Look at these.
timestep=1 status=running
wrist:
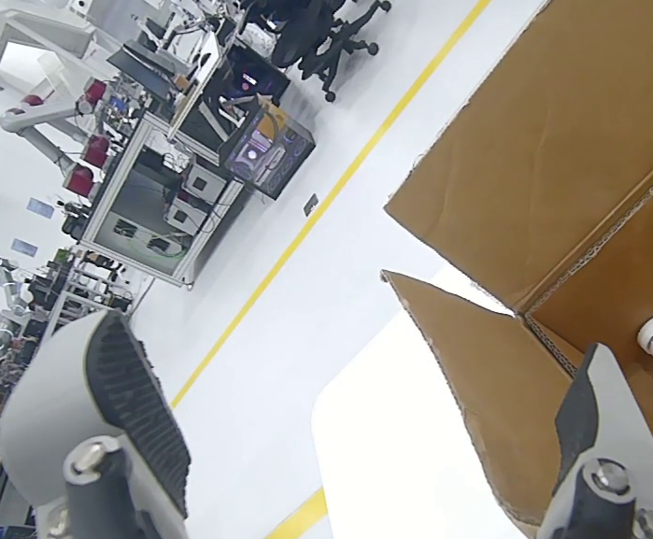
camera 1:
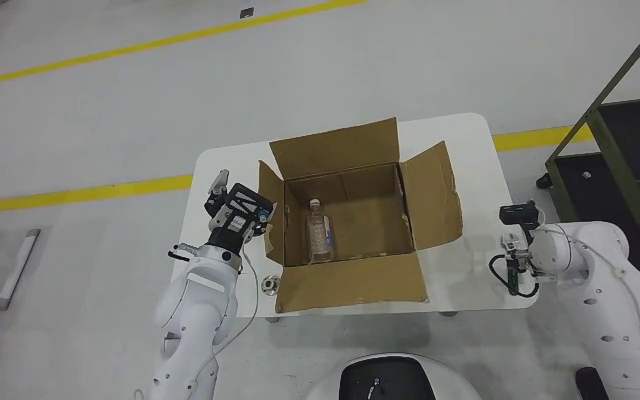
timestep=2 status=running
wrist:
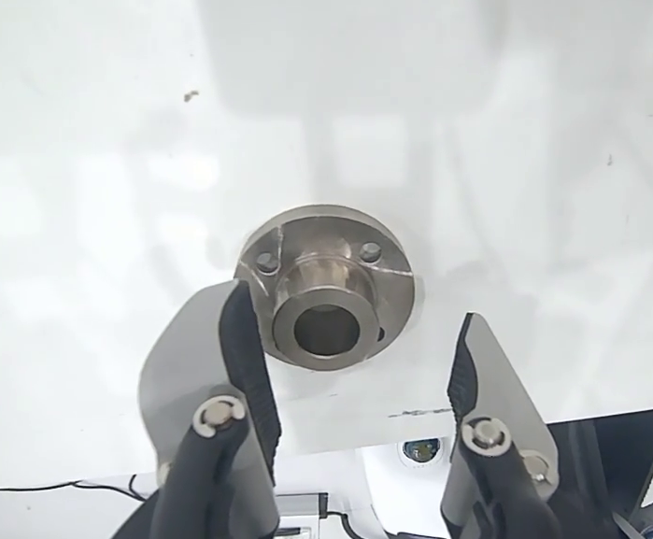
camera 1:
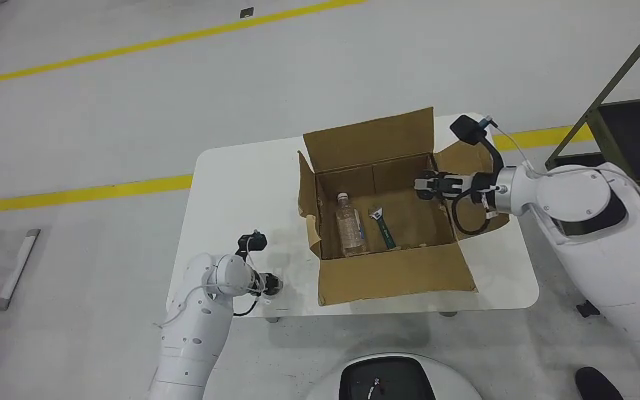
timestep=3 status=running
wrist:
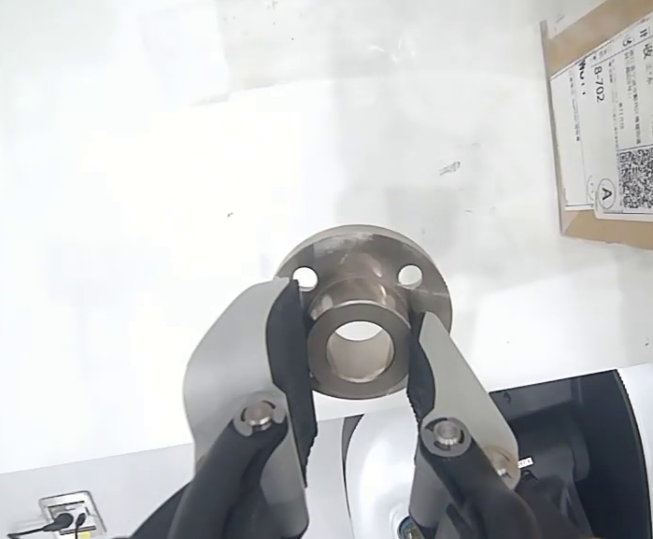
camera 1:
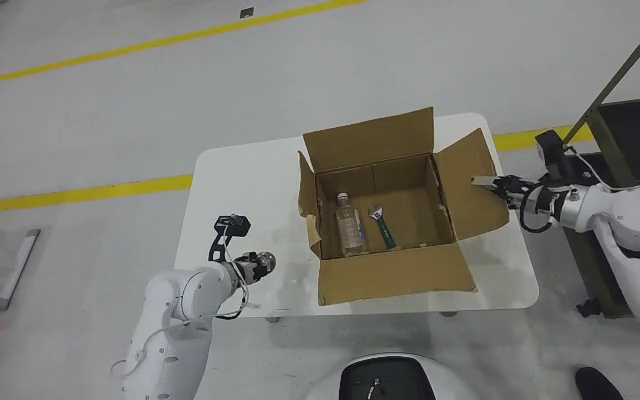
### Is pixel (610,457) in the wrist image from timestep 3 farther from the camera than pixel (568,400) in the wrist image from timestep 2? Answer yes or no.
yes

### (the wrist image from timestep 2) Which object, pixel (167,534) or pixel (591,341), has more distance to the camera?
pixel (591,341)

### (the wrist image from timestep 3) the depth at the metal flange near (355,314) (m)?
0.12 m

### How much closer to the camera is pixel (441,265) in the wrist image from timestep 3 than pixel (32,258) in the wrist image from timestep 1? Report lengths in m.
5.85 m

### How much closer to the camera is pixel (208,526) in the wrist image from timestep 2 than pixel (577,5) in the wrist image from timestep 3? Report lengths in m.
0.15 m

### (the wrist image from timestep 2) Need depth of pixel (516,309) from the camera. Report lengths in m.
0.15 m

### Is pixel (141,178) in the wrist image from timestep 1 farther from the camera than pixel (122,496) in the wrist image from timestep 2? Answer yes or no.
yes

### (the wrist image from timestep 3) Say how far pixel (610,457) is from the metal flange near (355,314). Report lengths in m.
0.74 m

